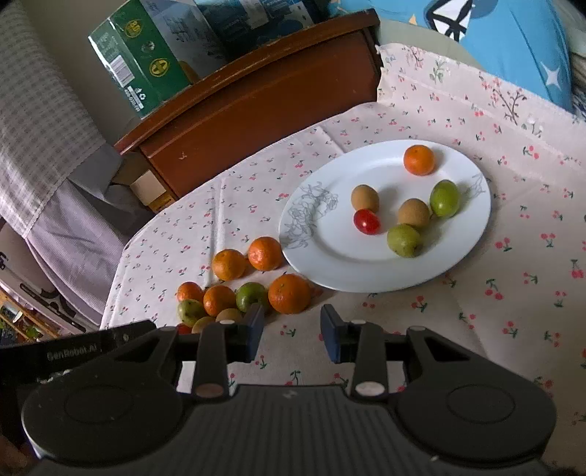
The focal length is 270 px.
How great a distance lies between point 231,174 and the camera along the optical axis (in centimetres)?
45.1

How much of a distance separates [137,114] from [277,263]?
366 millimetres

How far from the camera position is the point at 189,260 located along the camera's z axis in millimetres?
344

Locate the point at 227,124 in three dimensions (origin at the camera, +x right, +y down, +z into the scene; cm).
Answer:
(-10.3, -20.5, 42.0)

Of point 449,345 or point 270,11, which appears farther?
point 270,11

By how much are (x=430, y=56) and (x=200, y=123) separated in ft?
1.196

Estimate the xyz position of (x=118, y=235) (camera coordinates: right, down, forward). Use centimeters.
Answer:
(-42.2, -2.7, 58.2)

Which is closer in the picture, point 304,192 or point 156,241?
point 304,192

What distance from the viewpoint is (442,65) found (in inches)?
9.07

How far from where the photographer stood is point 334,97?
1.353 feet

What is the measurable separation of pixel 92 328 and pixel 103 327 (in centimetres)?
59.2

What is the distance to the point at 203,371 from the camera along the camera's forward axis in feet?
0.210

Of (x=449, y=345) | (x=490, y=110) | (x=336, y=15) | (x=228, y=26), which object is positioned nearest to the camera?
(x=449, y=345)

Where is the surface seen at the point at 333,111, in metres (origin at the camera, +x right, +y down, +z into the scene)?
(0.078, -0.233, 0.430)

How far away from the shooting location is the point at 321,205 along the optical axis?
0.289 metres

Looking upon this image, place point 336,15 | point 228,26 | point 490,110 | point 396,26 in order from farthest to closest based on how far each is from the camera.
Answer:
point 228,26 → point 336,15 → point 396,26 → point 490,110

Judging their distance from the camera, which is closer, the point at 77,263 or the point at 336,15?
the point at 336,15

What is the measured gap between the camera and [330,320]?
4.29 inches

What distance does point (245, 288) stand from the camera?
0.224 metres

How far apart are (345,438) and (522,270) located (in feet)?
0.614

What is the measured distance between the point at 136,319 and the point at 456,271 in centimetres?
36.2

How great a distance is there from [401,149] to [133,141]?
0.422 metres

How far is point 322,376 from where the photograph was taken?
0.170m
